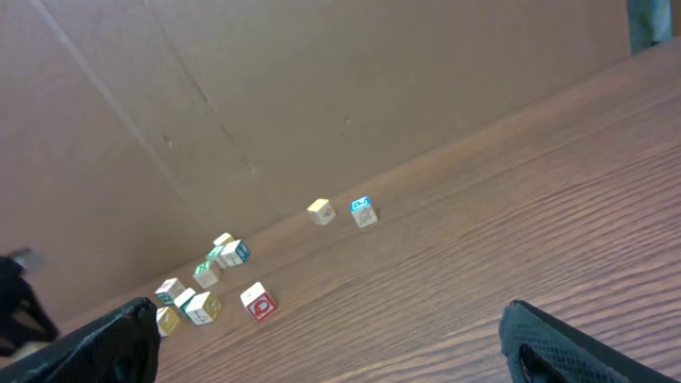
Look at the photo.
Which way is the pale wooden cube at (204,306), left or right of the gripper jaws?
left
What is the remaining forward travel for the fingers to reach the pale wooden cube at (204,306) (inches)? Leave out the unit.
11.3
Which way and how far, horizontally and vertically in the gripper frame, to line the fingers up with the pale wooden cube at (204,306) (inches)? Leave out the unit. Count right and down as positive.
[-7.2, 10.6]
